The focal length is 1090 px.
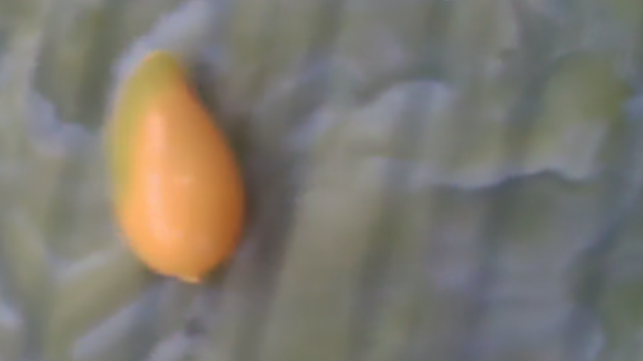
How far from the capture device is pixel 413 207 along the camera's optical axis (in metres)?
0.41

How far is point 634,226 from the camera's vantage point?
417 millimetres

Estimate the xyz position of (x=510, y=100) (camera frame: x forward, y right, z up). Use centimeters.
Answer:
(41.9, 7.1, 3.0)

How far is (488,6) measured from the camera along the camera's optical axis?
42.2 centimetres

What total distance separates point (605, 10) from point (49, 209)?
0.22 meters

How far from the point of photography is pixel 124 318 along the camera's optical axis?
0.41m

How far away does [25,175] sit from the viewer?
407 mm

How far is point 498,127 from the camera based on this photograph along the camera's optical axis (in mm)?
418

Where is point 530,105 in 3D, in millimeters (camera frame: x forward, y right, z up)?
(419, 78, 28)

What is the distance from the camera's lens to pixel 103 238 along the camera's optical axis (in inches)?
16.01

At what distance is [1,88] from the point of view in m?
0.41

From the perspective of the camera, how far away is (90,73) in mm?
412

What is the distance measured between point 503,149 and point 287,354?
112 millimetres

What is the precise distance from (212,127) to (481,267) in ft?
0.37

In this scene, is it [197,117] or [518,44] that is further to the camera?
[518,44]

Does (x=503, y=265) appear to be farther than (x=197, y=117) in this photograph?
Yes

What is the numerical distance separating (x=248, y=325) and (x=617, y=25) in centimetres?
17.8

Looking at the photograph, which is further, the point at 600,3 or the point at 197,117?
the point at 600,3

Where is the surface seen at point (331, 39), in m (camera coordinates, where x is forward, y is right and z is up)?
(0.418, 0.003, 0.053)

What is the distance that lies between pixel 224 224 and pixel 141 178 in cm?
3.3

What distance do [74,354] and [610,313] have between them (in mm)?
201
